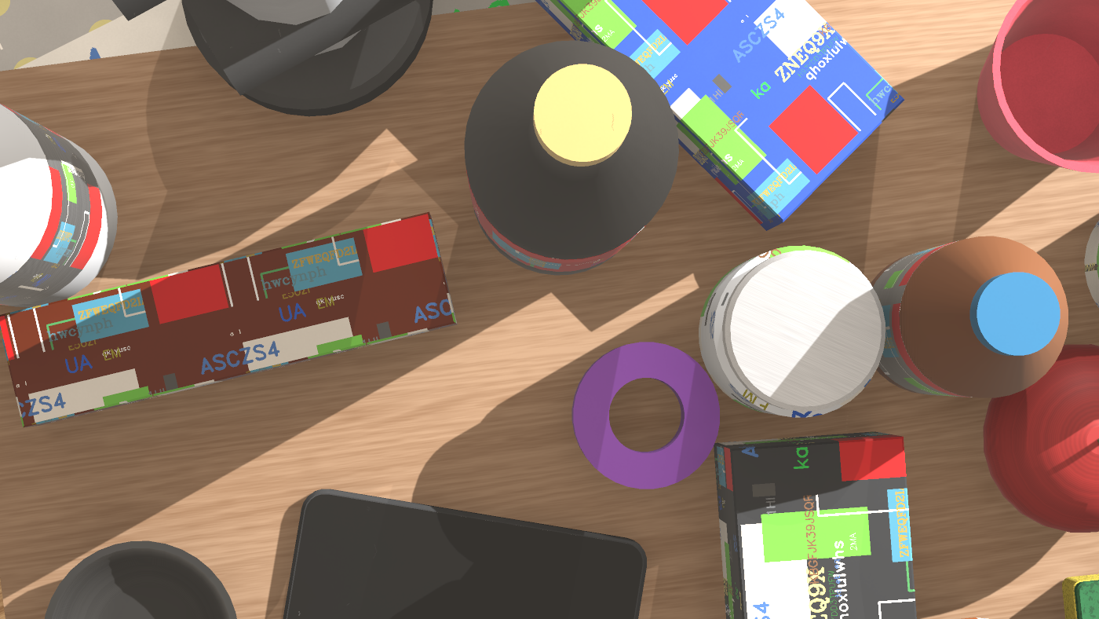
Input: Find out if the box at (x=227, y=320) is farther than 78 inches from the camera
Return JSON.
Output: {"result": false}
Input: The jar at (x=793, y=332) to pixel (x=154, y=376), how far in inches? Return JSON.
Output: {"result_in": 10.4}
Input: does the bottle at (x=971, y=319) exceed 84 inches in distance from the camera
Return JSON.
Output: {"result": false}
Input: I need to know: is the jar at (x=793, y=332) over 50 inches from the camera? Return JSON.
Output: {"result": false}
